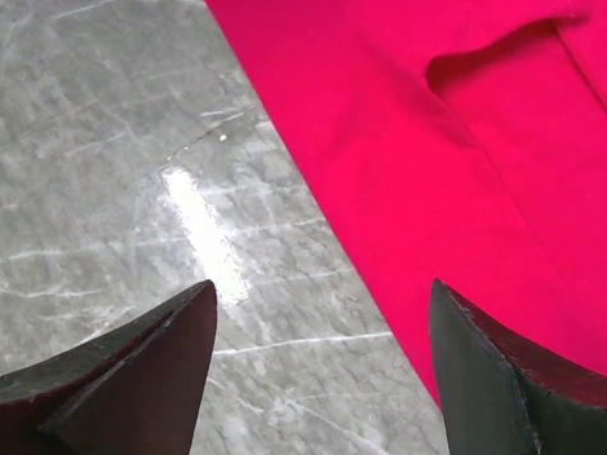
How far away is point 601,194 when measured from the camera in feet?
0.935

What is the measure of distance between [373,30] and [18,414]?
1.011ft

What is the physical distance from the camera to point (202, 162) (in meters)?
0.345

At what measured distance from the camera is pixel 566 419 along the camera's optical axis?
0.195ft

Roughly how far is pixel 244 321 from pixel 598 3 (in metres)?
0.293

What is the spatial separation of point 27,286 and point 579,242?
1.178ft

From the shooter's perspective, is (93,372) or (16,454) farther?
(93,372)

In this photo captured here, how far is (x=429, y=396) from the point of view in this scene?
29.5cm

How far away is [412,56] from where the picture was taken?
0.314 m

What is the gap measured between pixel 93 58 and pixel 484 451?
0.374 metres

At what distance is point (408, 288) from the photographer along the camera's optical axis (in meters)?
0.301

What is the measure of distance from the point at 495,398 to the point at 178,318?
70 mm

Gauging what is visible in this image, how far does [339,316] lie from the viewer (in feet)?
1.025

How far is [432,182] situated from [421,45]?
8.7cm

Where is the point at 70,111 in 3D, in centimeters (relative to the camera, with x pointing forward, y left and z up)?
(37.1, 16.5, 8.2)

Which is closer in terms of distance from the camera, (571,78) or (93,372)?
(93,372)

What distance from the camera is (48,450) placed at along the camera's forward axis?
68 mm

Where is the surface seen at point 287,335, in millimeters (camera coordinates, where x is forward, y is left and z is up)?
(318, 10, -67)

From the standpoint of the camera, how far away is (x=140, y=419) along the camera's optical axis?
9.6cm

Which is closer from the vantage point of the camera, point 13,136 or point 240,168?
point 240,168

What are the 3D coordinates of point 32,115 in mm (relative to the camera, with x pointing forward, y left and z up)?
(378, 194, 80)

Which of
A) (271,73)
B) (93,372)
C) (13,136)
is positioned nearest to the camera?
(93,372)

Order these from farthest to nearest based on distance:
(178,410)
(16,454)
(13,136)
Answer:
(13,136), (178,410), (16,454)
